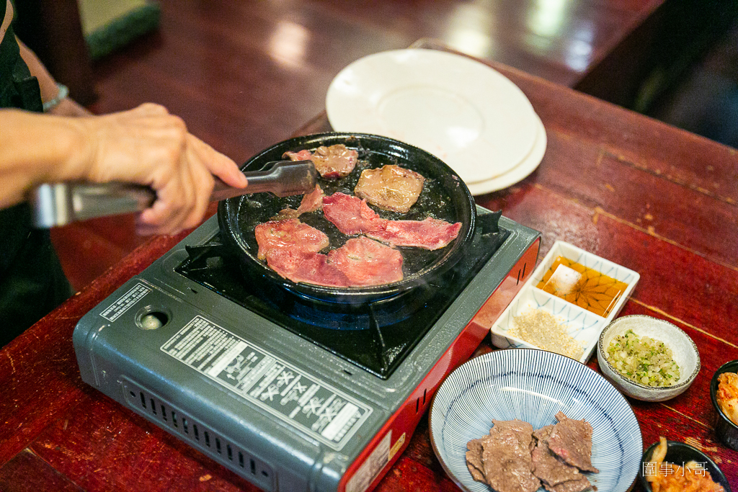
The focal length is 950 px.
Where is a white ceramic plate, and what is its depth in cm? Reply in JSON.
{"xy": [437, 109], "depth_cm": 109.2}
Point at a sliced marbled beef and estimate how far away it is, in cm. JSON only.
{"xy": [418, 233], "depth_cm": 84.4}
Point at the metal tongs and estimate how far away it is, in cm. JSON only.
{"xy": [143, 196], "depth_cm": 68.1}
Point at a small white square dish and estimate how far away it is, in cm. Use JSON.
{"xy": [565, 305], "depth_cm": 88.3}
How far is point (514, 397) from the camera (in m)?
0.81
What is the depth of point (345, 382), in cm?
74.9
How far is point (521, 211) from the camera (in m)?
1.01
